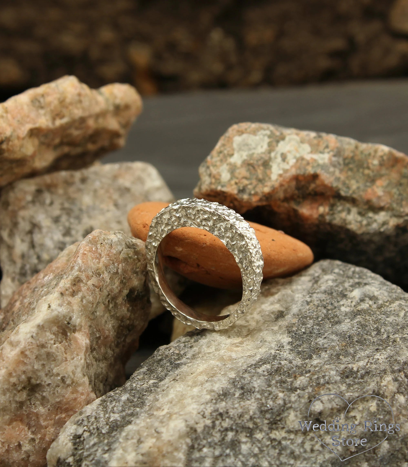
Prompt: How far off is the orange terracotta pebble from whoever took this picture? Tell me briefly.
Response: Looks like 0.126 m.

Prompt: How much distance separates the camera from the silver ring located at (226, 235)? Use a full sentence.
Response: The camera is 0.120 m from the silver ring located at (226, 235).

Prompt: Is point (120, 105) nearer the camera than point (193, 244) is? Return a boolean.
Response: False

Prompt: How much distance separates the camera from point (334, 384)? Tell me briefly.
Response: Depth: 0.108 m.

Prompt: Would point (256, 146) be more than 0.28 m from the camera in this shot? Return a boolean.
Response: False

